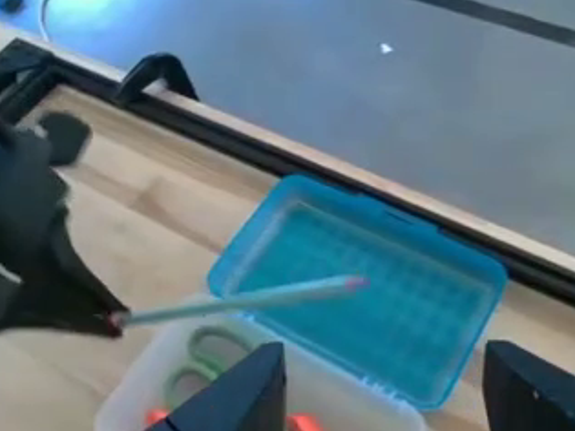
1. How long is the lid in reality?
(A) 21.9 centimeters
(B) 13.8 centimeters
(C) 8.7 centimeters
A
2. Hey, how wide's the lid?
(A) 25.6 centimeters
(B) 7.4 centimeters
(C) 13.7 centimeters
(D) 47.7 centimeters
C
